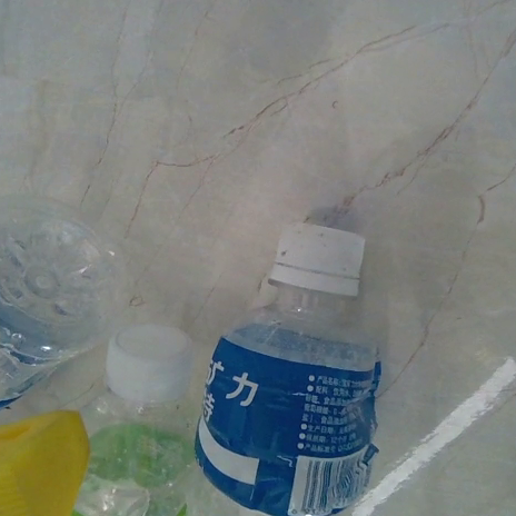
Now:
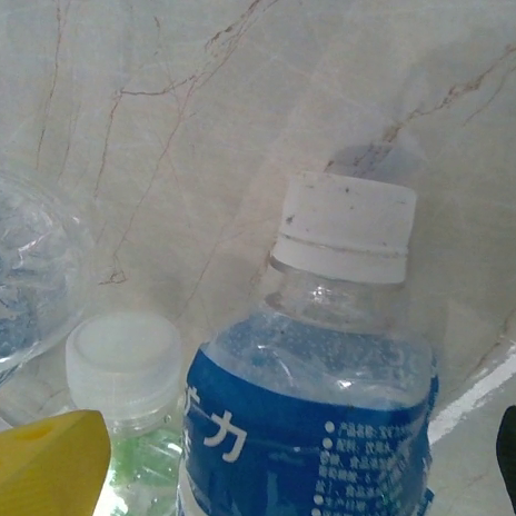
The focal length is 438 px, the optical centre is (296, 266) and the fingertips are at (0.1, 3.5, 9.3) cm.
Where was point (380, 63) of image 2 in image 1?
[342, 157]
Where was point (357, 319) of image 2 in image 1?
[327, 317]
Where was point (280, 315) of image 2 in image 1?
[277, 314]
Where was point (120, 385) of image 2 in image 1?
[150, 374]
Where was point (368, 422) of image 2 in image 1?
[335, 376]
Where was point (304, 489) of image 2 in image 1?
[294, 419]
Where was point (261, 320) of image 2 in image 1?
[264, 318]
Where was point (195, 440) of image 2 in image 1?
[218, 398]
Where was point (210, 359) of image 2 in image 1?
[231, 342]
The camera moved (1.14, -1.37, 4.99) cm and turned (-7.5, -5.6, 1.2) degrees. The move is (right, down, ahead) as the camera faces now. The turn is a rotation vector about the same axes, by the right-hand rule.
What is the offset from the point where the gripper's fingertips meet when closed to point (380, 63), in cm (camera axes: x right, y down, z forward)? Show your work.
In image 1: (342, 157)
Lens distortion: small
Without the rotation = (342, 157) rotated by (7.5, 5.6, -1.2) degrees = (386, 90)
Shift in y = 90 − 63 = 27 px
Pixels from centre = 90 − 266 = -176 px
Depth = (focal length × move down − pixels from centre × move ahead) / shift = (438 × (-1.37) − (-176) × 4.99) / 27 = (-600.06 − (-878.24)) / 27 = 278.18 / 27 = 10.3 cm
Right of the camera = (x − centre x) × depth / focal length = (380 − 296) × 10.3 / 438 = 2.0 cm
Down from the camera = (y − centre y) × depth / focal length = (63 − 266) × 10.3 / 438 = -4.8 cm
Offset = (right, down, depth) − fingertips = (2.0, -4.8, 10.3) − (0.1, 3.5, 9.3) = (1.9, -8.3, 1.0) cm
Between the fingers? no
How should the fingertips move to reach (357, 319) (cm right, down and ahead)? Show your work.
In image 1: (327, 317)
Lens distortion: small
Without the rotation = (327, 317) rotated by (7.5, 5.6, -1.2) degrees = (371, 259)
Shift in y = 259 − 319 = -60 px
Pixels from centre = 259 − 266 = -7 px
Depth = (focal length × move down − pixels from centre × move ahead) / shift = (438 × (-1.37) − (-7) × 4.99) / (-60) = (-600.06 − (-34.93)) / (-60) = -565.13 / (-60) = 9.4 cm
Right of the camera = (x − centre x) × depth / focal length = (357 − 296) × 9.4 / 438 = 1.3 cm
Down from the camera = (y − centre y) × depth / focal length = (319 − 266) × 9.4 / 438 = 1.1 cm
Offset = (right, down, depth) − fingertips = (1.3, 1.1, 9.4) − (0.1, 3.5, 9.3) = (1.2, -2.4, 0.1) cm
Between the fingers? no
